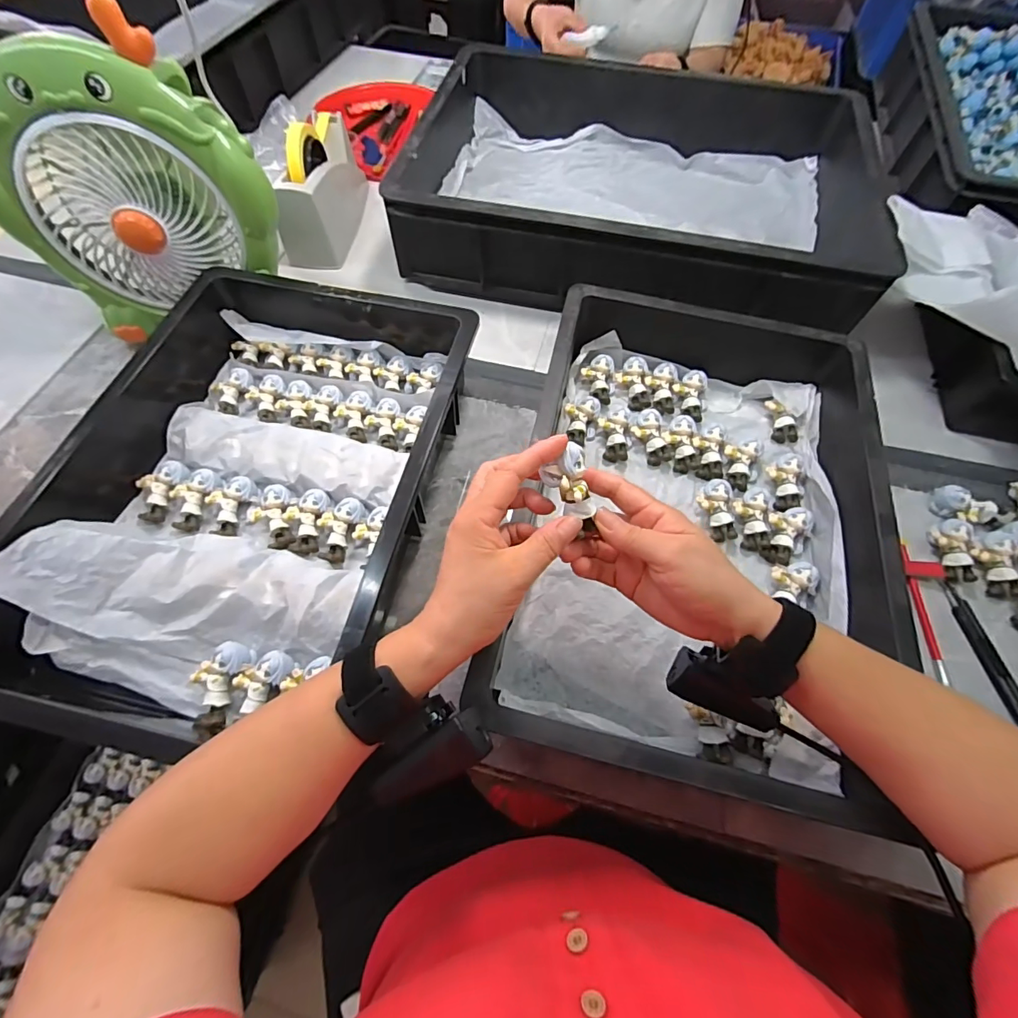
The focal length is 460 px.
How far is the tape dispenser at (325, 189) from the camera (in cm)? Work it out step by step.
Opposite edges: (335, 114), (301, 268)
Actual size ~ 22.0 cm
Size in the image = sqrt((335 - 301)**2 + (268 - 114)**2) = 158 px
Depth = focal length * actual size / size in the image = 460 * 22.0 / 158 = 64.1 cm
